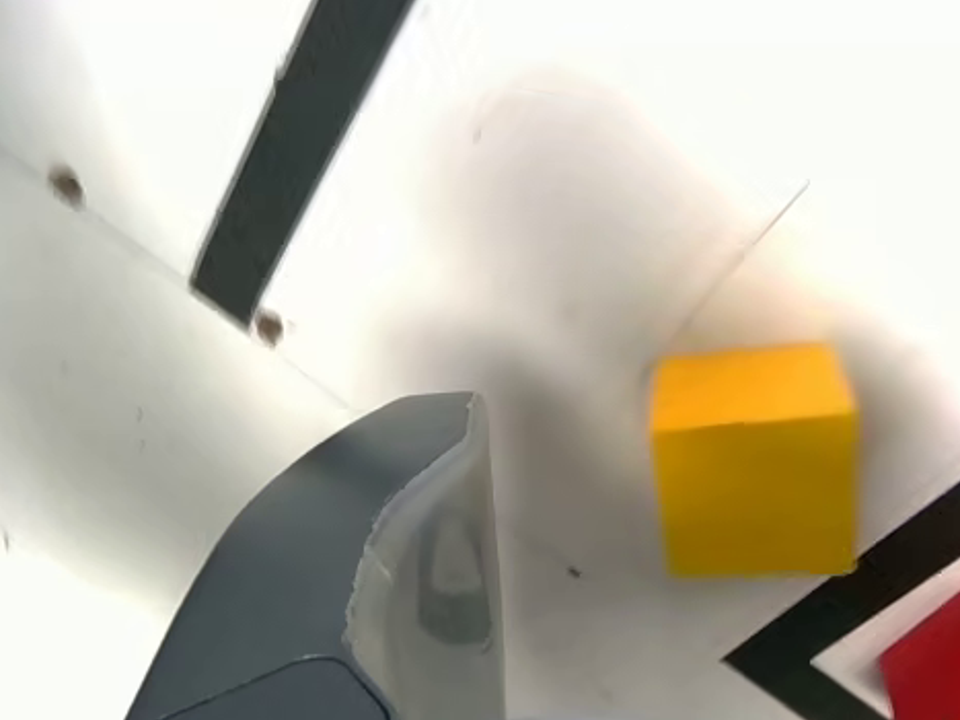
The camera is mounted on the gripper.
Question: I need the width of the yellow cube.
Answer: around 3.9 cm

